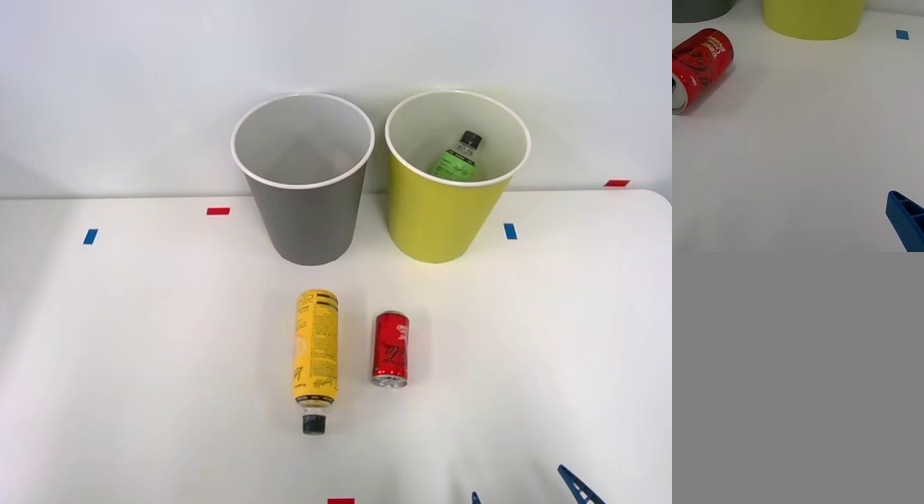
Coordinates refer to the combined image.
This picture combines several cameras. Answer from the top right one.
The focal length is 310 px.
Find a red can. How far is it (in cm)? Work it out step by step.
Location: (687, 70)
Edges: (674, 48), (703, 92)
Apparent size = √((703 − 674)² + (92 − 48)²) = 53 px
Physical size ≈ 5.2 cm
Distance = focal length × physical size / apparent size = 310 × 5.2 / 53 = 30.4 cm
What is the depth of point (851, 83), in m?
0.371
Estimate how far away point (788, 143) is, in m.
0.281
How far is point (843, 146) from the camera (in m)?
0.281
